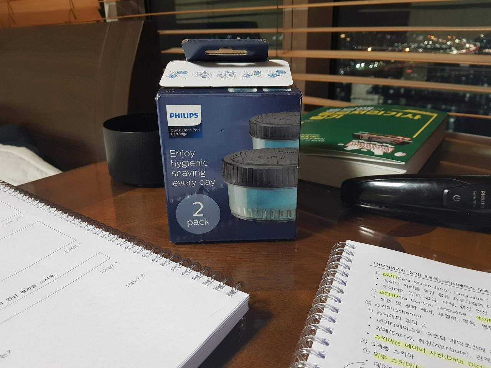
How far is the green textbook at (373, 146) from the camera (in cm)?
48.2
